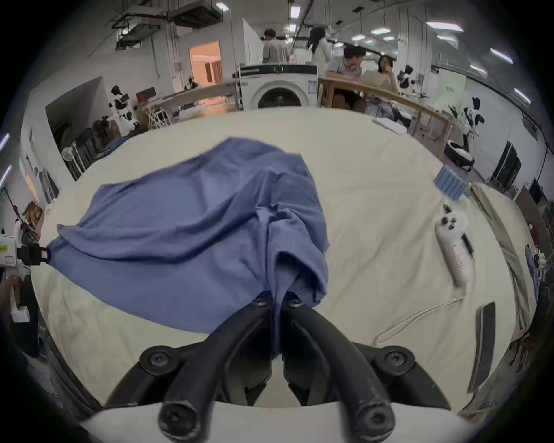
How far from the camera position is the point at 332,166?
1.038 feet

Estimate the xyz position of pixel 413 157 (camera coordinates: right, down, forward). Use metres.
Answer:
(0.444, -0.208, 0.383)

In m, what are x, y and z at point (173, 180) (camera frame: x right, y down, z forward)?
(-0.203, -0.081, 0.276)

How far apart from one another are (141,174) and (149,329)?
42.1 cm

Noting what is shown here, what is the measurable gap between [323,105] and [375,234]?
1.36 metres

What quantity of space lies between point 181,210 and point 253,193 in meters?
0.12

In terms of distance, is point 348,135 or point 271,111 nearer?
point 348,135

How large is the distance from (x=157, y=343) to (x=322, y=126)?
2.195 feet

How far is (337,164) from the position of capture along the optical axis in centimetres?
32.2

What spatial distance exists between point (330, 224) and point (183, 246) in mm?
197

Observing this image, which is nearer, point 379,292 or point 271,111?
point 379,292

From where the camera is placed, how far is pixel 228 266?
0.559ft

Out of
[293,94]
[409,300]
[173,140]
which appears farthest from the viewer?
[293,94]

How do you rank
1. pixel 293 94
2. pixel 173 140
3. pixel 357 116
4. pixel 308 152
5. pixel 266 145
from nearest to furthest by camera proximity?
pixel 266 145 < pixel 308 152 < pixel 173 140 < pixel 357 116 < pixel 293 94

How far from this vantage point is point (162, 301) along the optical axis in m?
0.14

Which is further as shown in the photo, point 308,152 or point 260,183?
point 308,152

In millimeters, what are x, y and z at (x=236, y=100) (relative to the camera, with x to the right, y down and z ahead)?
(-381, -1137, 1244)

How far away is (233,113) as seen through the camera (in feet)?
2.29

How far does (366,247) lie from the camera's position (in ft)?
0.64

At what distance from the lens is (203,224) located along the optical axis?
0.20 meters

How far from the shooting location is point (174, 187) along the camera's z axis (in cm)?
25.9

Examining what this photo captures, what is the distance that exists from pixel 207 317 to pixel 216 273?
50 mm

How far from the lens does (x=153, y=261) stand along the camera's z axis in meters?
0.17
